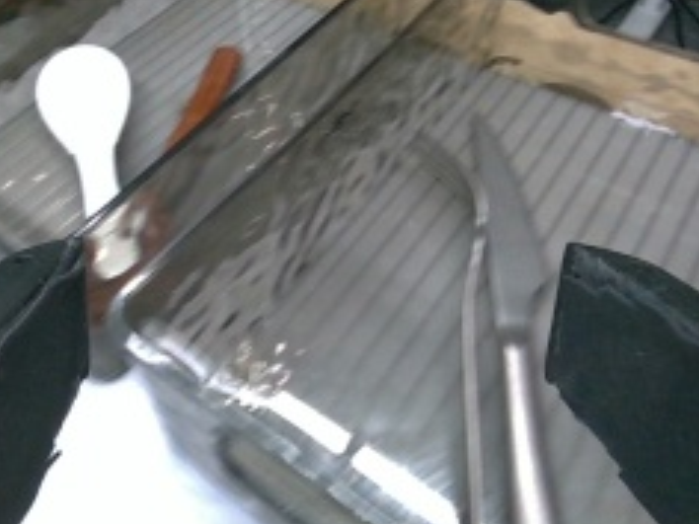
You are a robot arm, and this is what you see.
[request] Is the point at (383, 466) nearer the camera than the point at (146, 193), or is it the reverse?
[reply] the point at (146, 193)
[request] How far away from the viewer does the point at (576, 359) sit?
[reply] 9.7 centimetres
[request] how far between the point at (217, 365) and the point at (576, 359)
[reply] 15.1 centimetres
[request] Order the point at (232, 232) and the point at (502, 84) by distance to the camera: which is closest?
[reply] the point at (232, 232)
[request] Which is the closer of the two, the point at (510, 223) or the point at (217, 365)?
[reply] the point at (217, 365)
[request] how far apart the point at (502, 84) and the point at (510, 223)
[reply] 9.2 centimetres
